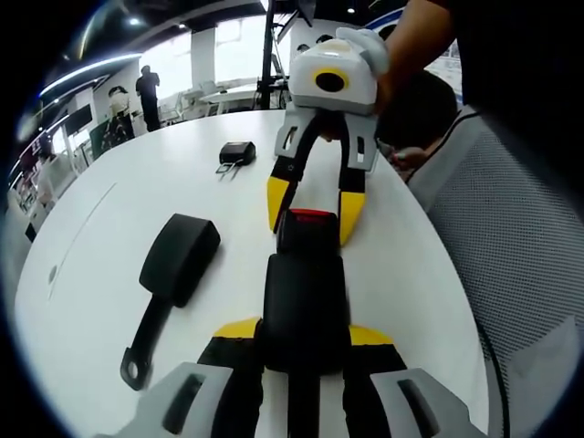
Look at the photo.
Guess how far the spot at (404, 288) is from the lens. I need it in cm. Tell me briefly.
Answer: It's about 14.2 centimetres away.
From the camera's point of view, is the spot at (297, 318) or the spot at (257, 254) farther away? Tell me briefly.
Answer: The spot at (257, 254) is more distant.
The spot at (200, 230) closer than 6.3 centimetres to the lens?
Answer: no
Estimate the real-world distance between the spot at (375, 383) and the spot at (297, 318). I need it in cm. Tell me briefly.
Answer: Straight line: 5.6 centimetres.
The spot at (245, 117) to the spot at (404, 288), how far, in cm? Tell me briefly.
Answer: I'd say 58.2 centimetres.
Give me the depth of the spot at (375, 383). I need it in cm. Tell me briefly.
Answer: I'd say 4.9 centimetres.
